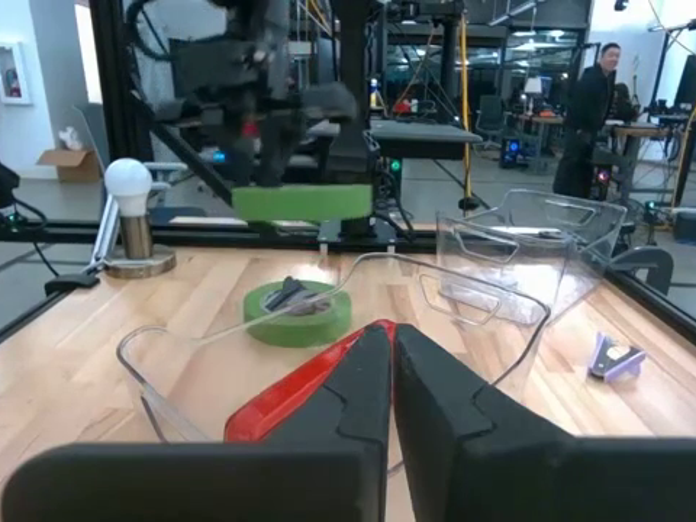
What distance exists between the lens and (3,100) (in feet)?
15.863

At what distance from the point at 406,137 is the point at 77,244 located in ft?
2.591

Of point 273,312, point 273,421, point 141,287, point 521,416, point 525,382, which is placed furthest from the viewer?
point 141,287

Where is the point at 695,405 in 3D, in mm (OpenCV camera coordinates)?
(300, 125, 402)

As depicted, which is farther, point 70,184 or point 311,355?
point 70,184

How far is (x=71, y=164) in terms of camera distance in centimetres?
498.2

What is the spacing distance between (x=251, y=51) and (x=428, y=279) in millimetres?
404

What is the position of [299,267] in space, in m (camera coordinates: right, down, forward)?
(-0.071, 0.010, 0.694)

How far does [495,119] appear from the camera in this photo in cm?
537.4

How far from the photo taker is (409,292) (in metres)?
0.621

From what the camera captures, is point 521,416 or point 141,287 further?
point 141,287

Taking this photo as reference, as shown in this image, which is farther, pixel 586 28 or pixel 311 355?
pixel 586 28

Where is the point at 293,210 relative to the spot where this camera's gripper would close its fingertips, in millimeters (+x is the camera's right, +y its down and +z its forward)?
(-57, -62, 293)

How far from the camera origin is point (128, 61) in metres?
0.669

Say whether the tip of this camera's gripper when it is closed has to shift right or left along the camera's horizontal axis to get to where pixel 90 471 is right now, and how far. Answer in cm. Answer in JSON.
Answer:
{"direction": "left", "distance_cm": 3.0}

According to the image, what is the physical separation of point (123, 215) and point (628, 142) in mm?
4918

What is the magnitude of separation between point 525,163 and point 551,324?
5.406 metres

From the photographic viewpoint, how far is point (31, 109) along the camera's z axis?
4954mm

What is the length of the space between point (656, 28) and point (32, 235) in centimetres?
570.7

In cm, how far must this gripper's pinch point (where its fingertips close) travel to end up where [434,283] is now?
55.2

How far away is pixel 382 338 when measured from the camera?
3.76 inches

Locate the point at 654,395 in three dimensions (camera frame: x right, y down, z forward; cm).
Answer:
(27.4, 12.0, 41.6)

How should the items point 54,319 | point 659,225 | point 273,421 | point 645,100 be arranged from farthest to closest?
point 645,100 → point 659,225 → point 54,319 → point 273,421

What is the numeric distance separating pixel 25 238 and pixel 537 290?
0.792m

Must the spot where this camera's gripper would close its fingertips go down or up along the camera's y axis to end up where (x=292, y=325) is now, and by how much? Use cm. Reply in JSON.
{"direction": "down", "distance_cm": 4.5}

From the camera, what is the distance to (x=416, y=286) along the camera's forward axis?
637 millimetres

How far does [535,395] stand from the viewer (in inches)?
16.22
